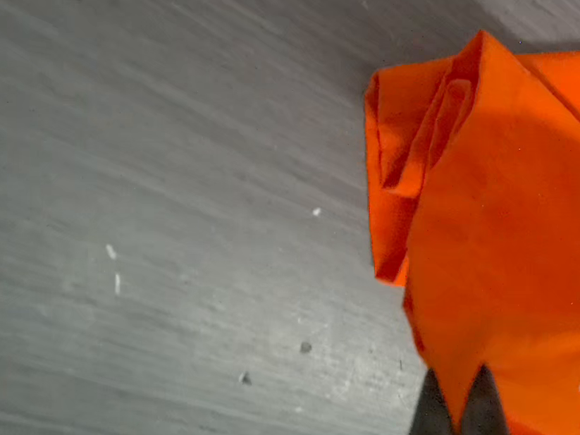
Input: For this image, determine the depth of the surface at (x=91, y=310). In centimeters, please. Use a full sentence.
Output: The z-distance from the camera to the surface at (x=91, y=310) is 20.1 centimeters.
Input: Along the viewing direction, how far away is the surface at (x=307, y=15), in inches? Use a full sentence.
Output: The depth of the surface at (x=307, y=15) is 6.9 inches.
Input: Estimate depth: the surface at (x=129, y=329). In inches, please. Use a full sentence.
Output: The surface at (x=129, y=329) sits 8.0 inches from the camera.
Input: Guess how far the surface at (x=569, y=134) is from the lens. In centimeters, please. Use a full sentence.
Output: The depth of the surface at (x=569, y=134) is 17.4 centimeters.
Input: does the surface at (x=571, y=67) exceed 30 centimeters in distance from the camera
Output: no
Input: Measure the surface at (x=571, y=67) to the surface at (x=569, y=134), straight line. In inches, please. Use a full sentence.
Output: The 3D distance between the surface at (x=571, y=67) and the surface at (x=569, y=134) comes to 1.3 inches.
